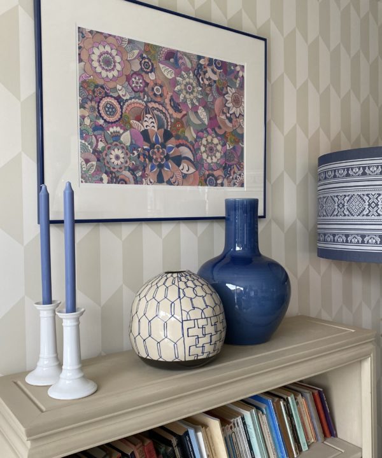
How much distance separates the camera from the glossy blue ceramic vase at (247, 278)?
1. 2.4 feet
2. 5.1 feet
3. 1.1 feet
4. 11.2 feet
=> 2.
How much distance separates the camera from the surface at (18, 145)?
1. 4.9 feet
2. 2.9 feet
=> 1.
How much distance separates the camera from the lavender taper candle at (70, 249)?
1. 7.7 feet
2. 2.5 feet
3. 4.4 feet
4. 1.4 feet
=> 3.
How much distance separates the camera from the book at (293, 416)?
1. 19.8 feet
2. 5.6 feet
3. 13.0 feet
4. 8.5 feet
=> 2.
How much distance separates the camera from the white ceramic candlestick at (71, 362)?
1. 1.1 feet
2. 4.4 feet
3. 2.2 feet
=> 2.
How much distance separates the camera from the surface at (211, 85)?
1. 5.8 feet
2. 8.6 feet
=> 1.
Where along the depth axis is the surface at (218, 123), counting from the camera?
1. 9.9 feet
2. 5.9 feet
=> 2.
Now find how far the surface at (18, 145) is from the lavender taper candle at (70, 249).
1. 3.4 feet
2. 1.0 feet
3. 1.8 feet
4. 0.5 feet
=> 2.
